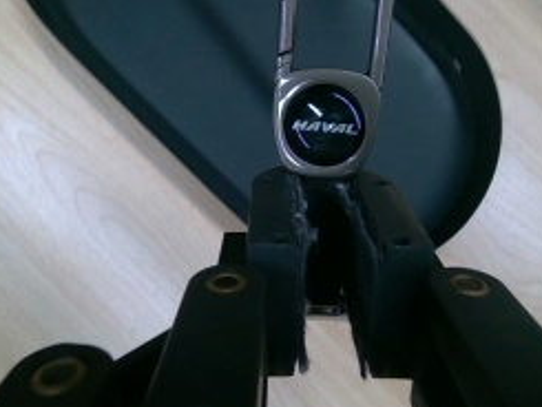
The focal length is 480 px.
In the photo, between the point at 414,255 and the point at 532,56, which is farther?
the point at 532,56

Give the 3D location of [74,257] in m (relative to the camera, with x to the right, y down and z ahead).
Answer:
(-0.111, 0.030, 0.273)

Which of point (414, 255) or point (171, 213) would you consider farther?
point (171, 213)

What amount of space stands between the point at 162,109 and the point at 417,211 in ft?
0.511

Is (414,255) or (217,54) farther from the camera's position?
(217,54)

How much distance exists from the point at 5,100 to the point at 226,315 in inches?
10.20

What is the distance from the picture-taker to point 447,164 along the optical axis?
0.275m

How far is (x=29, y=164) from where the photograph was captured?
10.68 inches

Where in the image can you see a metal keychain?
[326,120]

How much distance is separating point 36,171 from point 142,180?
5.9cm

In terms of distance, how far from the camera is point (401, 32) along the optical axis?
27.2 cm

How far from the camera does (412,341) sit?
0.079 metres

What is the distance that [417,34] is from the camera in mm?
271

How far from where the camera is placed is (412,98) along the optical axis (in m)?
0.273

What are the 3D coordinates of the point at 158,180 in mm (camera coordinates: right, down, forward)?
(-64, -13, 273)

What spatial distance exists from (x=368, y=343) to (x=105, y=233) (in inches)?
8.72

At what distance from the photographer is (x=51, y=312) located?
0.273 m

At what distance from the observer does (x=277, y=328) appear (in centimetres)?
7.9
